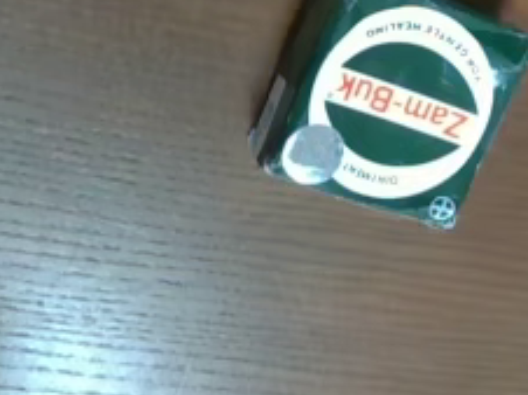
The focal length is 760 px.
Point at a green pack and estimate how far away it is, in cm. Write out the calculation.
Location: (403, 68)
Edges: (283, 52), (488, 144)
Size in the image = sqrt((488 - 283)**2 + (144 - 52)**2) = 225 px
Physical size ~ 6.5 cm
Distance from the camera = focal length * physical size / size in the image = 760 * 6.5 / 225 = 22.0 cm
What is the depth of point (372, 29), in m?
0.205
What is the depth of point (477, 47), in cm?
21.3
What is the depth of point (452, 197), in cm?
22.3
